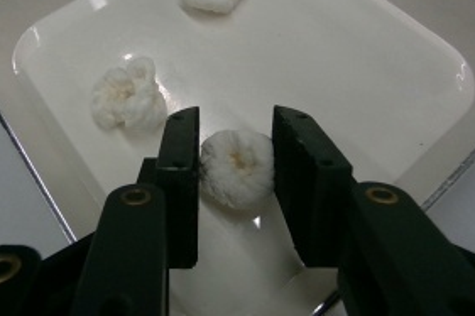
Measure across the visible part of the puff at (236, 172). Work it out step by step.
True size ≈ 2.0 cm
Edge pixels: (236, 129), (236, 210)
Size in pixels = 210 − 129 = 81 px
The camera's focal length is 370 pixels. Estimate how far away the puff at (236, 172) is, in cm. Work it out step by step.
Depth = focal length × true size ÷ size in pixels = 370 × 2.0 ÷ 81 = 9.1 cm
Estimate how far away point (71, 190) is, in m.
0.115
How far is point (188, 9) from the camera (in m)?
0.149
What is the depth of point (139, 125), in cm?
11.4
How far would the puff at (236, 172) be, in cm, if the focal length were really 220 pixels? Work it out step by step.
Depth = focal length × true size ÷ size in pixels = 220 × 2.0 ÷ 81 = 5.4 cm
